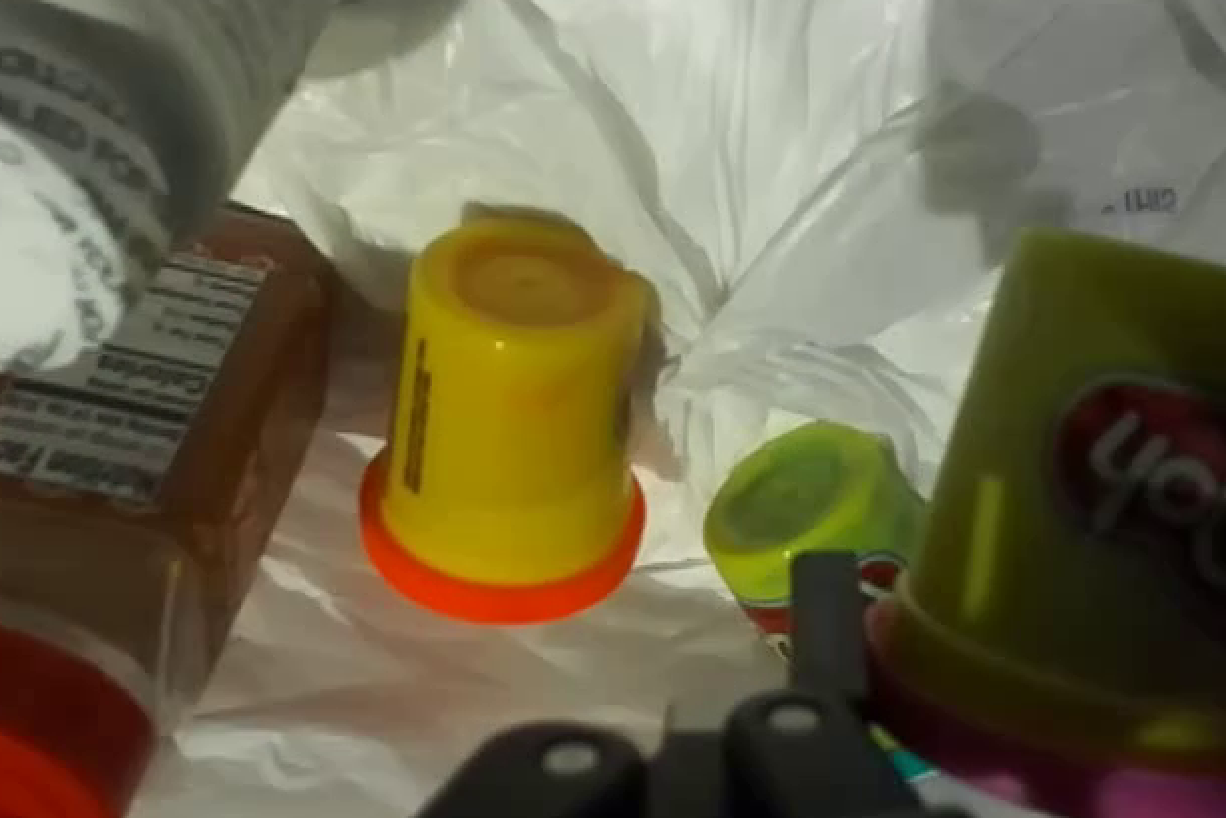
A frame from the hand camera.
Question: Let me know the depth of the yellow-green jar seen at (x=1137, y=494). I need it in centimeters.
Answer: 14.1 cm

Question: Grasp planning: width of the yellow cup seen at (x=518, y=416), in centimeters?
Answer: 3.9 cm

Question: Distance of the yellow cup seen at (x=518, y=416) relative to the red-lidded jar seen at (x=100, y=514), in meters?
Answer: 0.062 m

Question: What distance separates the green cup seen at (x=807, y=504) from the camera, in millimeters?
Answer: 260 mm

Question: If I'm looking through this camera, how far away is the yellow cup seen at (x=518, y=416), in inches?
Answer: 9.2 in

